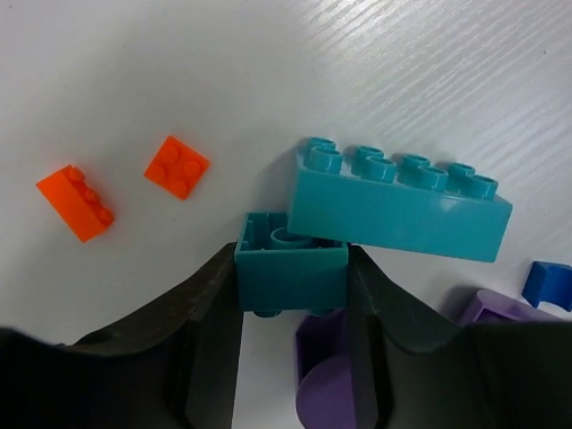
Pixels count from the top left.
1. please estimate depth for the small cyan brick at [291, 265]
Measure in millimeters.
127 mm
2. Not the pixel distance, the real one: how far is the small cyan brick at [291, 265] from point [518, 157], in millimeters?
90 mm
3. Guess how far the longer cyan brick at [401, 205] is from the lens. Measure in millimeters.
123 mm
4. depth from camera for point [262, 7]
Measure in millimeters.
132 mm
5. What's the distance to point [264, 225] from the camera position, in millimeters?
150 mm
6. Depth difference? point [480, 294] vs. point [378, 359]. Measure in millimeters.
87 mm
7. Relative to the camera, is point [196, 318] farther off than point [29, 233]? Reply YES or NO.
NO
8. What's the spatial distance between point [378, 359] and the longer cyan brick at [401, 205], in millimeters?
60 mm
